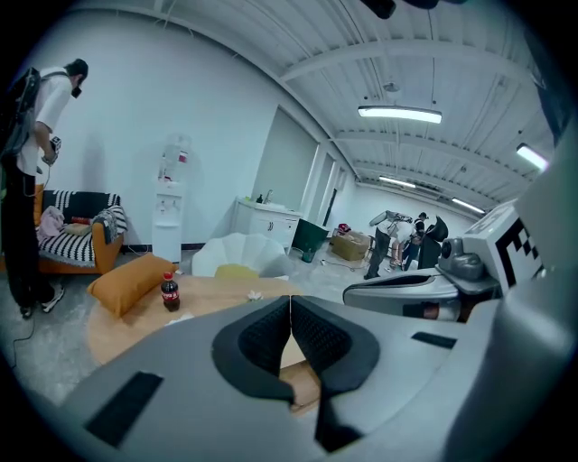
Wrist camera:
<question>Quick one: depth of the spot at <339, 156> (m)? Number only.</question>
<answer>3.50</answer>
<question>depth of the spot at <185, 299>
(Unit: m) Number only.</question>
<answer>0.44</answer>
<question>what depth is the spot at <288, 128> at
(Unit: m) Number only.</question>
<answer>2.13</answer>
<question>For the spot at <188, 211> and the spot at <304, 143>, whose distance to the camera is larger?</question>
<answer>spot at <304, 143></answer>
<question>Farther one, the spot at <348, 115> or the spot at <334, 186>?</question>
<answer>spot at <334, 186></answer>
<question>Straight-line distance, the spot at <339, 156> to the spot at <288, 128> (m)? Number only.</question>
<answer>2.01</answer>
